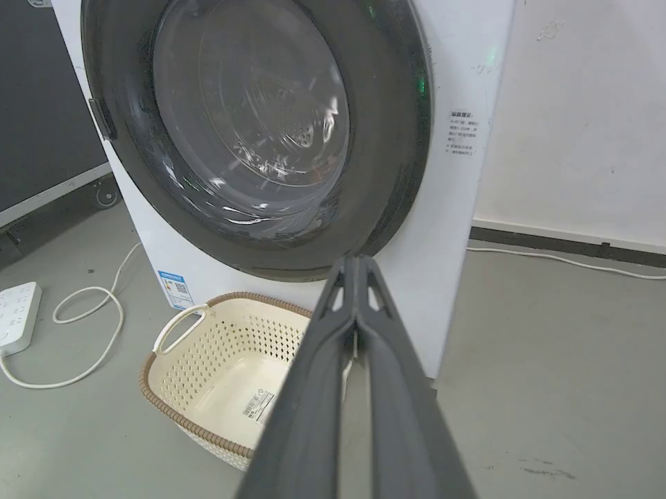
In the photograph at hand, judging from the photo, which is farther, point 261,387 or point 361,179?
point 261,387

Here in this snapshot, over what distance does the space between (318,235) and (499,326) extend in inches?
20.13

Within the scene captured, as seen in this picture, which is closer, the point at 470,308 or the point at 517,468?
the point at 517,468

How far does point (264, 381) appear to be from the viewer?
25.72 inches

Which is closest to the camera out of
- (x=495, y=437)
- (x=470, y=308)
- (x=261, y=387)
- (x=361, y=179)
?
(x=361, y=179)

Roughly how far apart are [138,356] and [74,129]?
2.725ft

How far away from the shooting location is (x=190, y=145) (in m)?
0.541

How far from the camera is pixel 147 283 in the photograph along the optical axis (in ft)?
3.058

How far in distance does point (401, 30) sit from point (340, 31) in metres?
0.065

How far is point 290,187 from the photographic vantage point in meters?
0.529

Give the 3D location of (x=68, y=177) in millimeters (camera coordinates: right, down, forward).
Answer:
(-857, -233, 1106)

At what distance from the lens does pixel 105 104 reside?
48.5cm

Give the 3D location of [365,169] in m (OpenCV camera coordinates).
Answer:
(0.038, -0.092, 0.390)

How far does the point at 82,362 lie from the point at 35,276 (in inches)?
17.79

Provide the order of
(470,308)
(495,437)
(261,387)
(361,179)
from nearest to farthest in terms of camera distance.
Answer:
(361,179) < (495,437) < (261,387) < (470,308)

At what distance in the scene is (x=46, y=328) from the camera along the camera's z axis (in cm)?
81.2

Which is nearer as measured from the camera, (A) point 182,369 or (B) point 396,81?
(B) point 396,81

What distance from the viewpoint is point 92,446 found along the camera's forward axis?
0.573m

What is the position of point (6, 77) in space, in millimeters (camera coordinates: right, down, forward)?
(-879, -462, 892)

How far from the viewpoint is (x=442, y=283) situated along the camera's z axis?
481 mm

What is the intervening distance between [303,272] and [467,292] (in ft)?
1.632

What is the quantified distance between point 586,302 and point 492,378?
1.152ft

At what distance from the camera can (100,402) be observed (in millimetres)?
642
